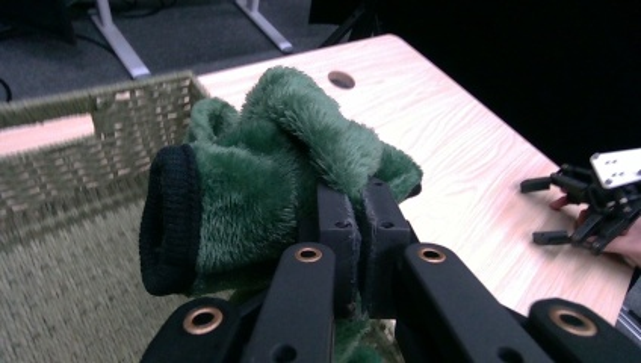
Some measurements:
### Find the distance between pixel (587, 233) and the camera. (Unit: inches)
16.6

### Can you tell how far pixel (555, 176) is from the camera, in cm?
49.0

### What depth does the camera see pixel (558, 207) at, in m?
0.512

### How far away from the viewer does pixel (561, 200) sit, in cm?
50.4

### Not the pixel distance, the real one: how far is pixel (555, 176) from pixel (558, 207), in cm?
5.8

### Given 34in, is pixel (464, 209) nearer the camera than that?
Yes.

